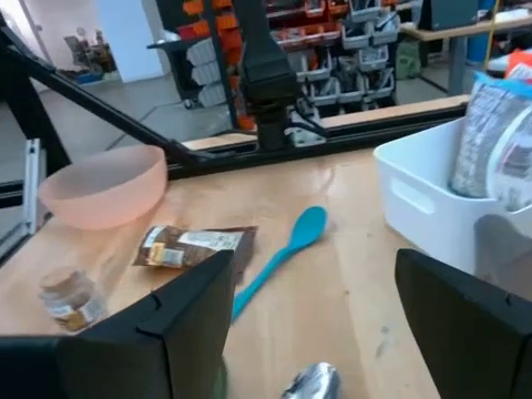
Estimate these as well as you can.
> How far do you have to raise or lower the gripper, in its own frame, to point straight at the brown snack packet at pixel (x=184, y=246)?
4.7 inches down
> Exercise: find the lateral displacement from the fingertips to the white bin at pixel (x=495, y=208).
5.7 inches right
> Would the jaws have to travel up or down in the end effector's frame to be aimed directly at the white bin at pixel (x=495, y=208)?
down
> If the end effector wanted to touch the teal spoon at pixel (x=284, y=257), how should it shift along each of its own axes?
0.3 inches left, 4.9 inches down, 8.9 inches forward
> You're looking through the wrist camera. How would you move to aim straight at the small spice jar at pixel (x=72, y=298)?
7.5 inches left, 5.2 inches down
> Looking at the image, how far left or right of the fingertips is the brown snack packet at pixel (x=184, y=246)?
4.4 inches left
